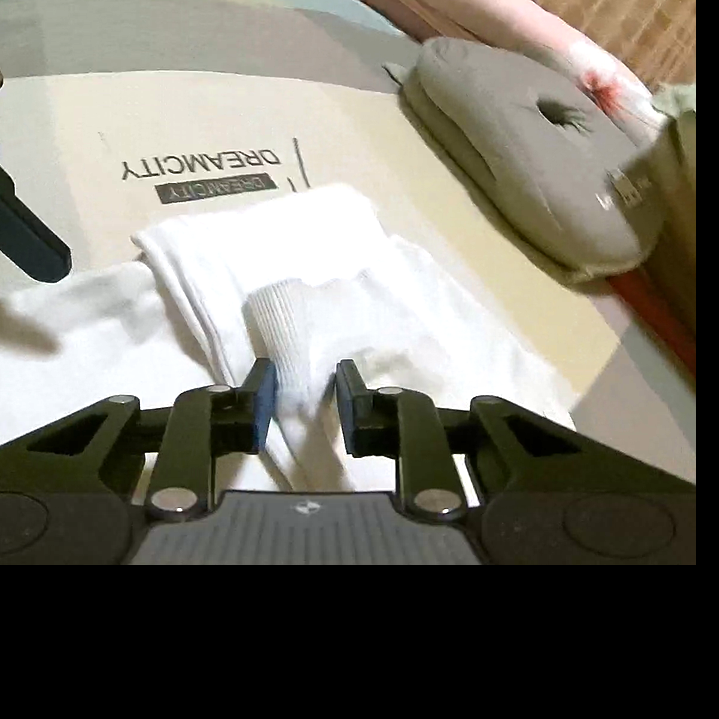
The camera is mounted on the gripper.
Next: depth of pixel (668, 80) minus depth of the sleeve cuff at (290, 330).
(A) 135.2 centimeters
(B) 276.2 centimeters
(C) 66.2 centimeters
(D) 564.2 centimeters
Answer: (A) 135.2 centimeters
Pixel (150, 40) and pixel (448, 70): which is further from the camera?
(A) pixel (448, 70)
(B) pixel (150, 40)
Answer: (A) pixel (448, 70)
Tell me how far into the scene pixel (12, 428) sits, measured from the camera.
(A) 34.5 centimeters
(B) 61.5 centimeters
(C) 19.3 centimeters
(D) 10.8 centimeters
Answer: (D) 10.8 centimeters
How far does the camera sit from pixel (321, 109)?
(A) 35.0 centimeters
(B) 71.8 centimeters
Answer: (A) 35.0 centimeters
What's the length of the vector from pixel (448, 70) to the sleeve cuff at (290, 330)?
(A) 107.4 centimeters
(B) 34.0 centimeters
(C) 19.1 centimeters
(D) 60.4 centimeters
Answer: (B) 34.0 centimeters
